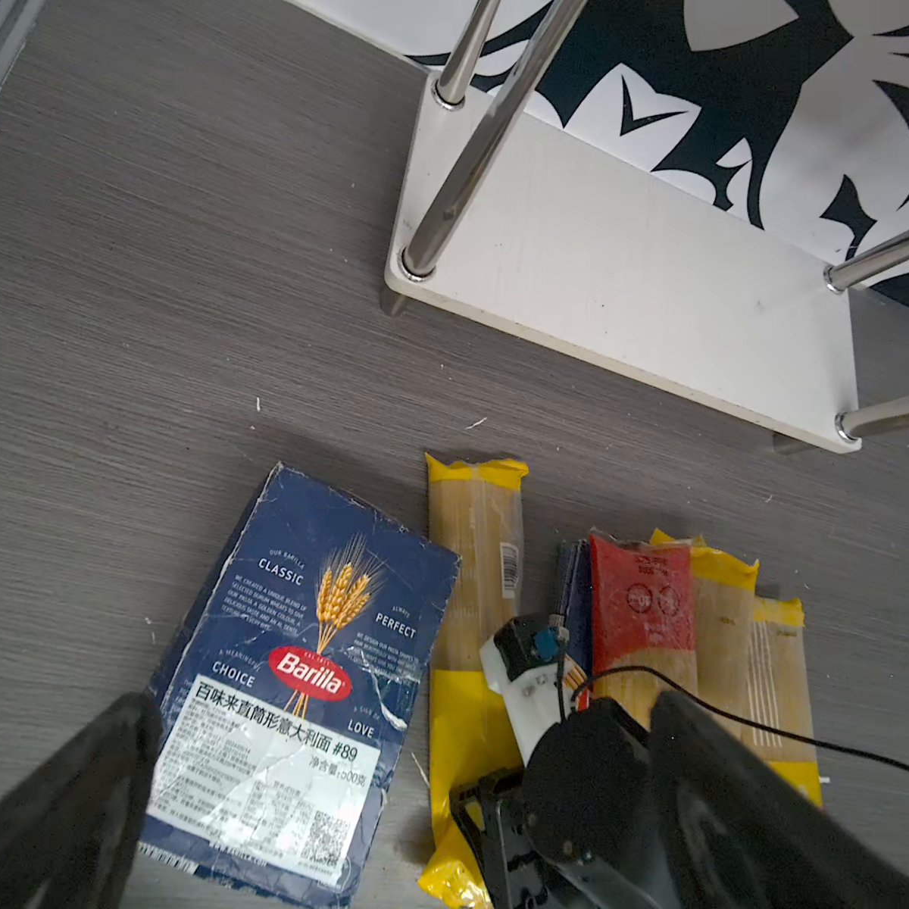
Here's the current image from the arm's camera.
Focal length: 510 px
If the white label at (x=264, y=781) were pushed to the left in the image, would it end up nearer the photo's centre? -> no
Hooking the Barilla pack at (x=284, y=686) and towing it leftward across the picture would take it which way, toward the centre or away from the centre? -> away from the centre
